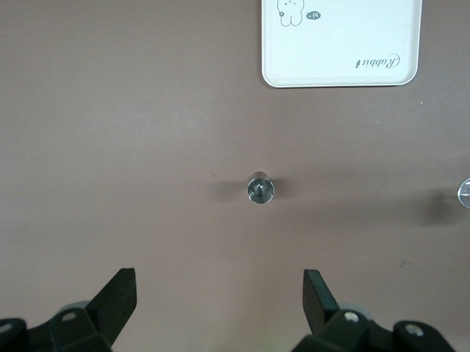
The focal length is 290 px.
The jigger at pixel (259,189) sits 354mm from the gripper's fingertips.
